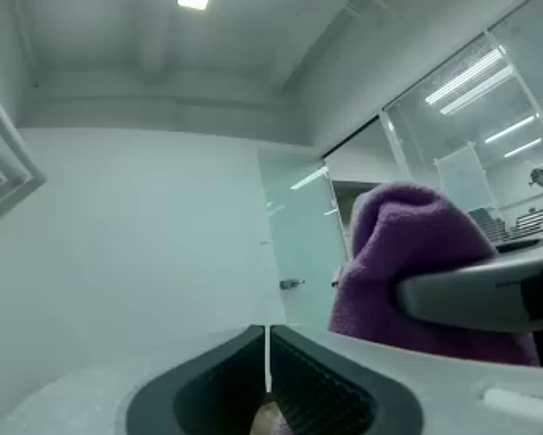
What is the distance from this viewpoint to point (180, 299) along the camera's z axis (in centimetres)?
174.9

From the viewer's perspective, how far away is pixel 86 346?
1348mm

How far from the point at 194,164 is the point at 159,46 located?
1.23 meters

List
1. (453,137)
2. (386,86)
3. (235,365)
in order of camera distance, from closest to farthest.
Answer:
(235,365), (453,137), (386,86)

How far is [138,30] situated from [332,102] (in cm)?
213.7

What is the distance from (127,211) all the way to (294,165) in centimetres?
175.5

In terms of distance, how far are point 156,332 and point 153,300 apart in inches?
9.51

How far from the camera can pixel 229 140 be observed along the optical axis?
7.790 ft

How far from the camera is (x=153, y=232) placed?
5.903 ft

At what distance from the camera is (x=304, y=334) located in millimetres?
100

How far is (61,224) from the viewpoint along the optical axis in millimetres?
1488

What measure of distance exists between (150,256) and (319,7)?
9.251 ft

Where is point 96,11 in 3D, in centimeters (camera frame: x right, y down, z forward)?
(-153.4, -179.4, 138.8)

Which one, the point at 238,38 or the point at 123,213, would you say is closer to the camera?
the point at 123,213

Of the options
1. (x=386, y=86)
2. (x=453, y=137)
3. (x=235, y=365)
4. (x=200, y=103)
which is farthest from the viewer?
(x=200, y=103)

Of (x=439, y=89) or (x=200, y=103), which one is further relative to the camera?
(x=200, y=103)

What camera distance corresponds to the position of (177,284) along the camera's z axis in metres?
1.77

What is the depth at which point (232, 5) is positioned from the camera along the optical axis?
1.79 metres

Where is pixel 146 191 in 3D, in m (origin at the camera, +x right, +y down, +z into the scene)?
(-1.047, -0.216, 1.866)

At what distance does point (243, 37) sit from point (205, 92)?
0.74m

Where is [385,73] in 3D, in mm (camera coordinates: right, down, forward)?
(1076, -1349, 1926)

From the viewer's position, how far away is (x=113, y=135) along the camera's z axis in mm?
1857
